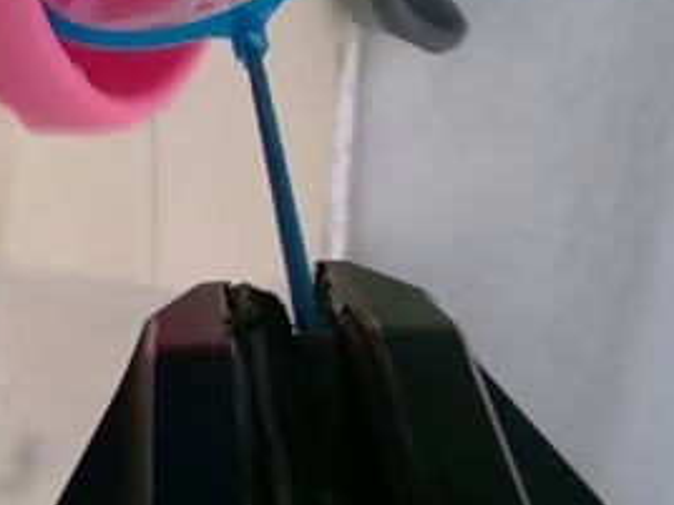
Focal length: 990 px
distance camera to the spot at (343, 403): 74 mm
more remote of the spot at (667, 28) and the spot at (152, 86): the spot at (667, 28)
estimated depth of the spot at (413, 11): 618 mm
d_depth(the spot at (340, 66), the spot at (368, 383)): 638 mm
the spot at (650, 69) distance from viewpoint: 680 mm
